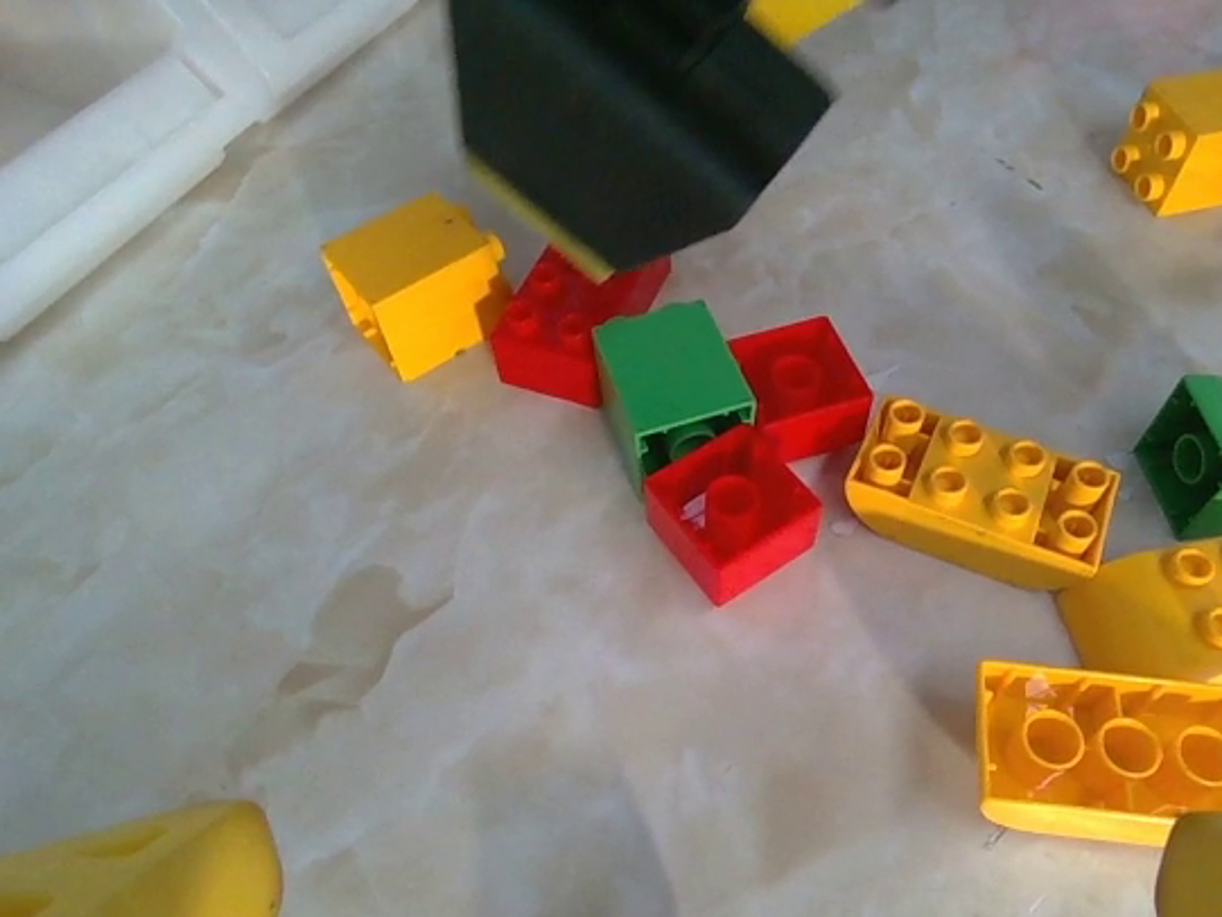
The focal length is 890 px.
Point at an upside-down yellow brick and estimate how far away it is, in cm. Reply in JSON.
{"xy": [1137, 755], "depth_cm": 18.6}
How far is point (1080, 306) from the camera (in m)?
0.282
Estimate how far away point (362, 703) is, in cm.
21.2
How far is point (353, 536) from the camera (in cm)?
23.6
